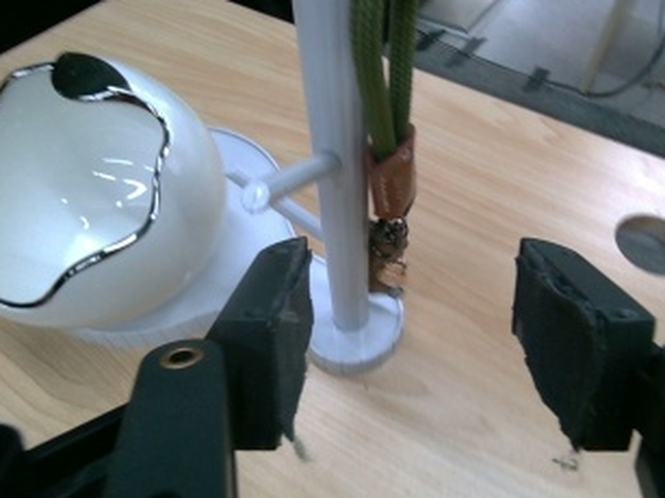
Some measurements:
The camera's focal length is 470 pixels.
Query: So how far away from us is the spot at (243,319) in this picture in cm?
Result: About 7.4 centimeters.
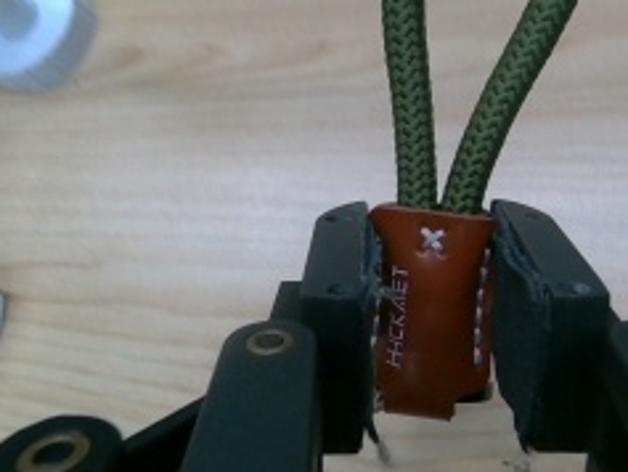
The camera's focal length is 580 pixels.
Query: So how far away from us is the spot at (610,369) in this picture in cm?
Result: About 6.8 centimeters.
